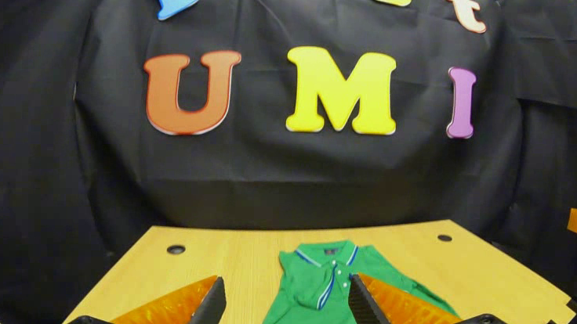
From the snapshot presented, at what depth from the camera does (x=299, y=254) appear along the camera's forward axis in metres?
0.578

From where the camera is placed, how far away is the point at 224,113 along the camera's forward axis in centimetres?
75.2

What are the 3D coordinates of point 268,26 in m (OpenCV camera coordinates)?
(-0.067, -0.527, 0.738)

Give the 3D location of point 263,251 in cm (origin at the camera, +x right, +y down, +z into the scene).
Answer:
(-6.6, 27.0, 62.7)

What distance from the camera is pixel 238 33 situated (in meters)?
0.740

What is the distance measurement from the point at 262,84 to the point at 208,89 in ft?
0.569

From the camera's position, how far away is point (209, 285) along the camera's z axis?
0.123 meters

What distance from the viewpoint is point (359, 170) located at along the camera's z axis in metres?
0.788

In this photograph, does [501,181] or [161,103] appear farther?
[501,181]

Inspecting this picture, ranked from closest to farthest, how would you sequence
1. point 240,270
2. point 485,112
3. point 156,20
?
point 240,270
point 156,20
point 485,112

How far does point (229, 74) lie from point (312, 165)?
1.391ft

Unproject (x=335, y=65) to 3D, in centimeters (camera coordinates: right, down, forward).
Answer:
(15.1, -36.3, 76.1)

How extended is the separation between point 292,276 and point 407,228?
0.535m

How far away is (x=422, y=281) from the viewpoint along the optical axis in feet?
1.520

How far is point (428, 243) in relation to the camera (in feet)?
2.191

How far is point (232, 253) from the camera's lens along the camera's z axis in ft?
1.989

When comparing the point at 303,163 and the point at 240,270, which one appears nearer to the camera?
the point at 240,270

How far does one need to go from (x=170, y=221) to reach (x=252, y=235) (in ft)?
0.974

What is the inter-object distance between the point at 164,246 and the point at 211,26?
818mm

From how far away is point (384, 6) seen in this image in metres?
0.758

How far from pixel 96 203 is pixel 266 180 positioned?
604 millimetres

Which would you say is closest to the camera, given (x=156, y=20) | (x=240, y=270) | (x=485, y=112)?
(x=240, y=270)

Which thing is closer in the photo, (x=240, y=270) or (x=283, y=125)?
(x=240, y=270)
